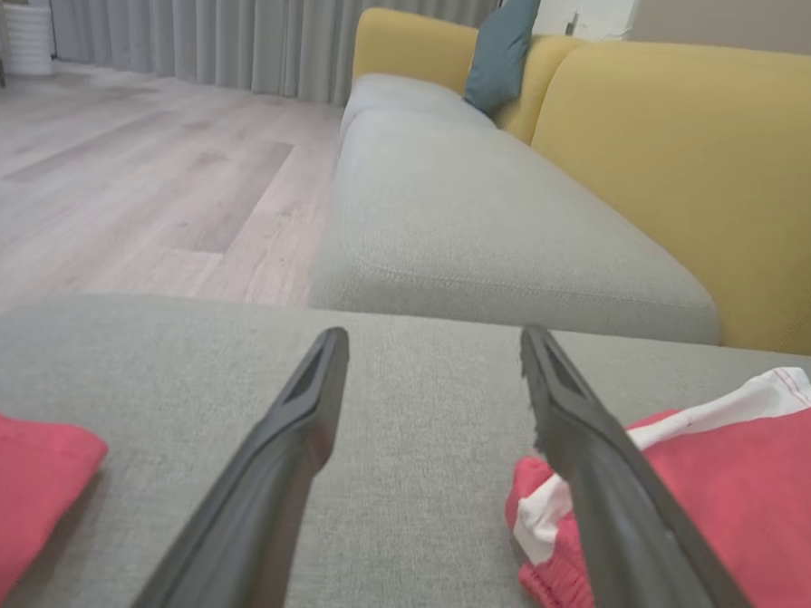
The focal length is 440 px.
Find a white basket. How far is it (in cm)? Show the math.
Location: (26, 17)
Edge pixels: (28, 5), (29, 74)
Apparent span = √((29 - 28)² + (74 - 5)²) = 69 px
True span ≈ 34.9 cm
Depth = focal length · true span / apparent span = 440 · 34.9 / 69 = 222.6 cm
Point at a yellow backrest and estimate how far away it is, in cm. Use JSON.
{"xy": [807, 169], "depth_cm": 56.9}
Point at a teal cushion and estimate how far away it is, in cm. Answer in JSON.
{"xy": [506, 31], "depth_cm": 166.6}
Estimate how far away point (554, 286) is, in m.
0.558
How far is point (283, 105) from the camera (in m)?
3.013
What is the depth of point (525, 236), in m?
0.612
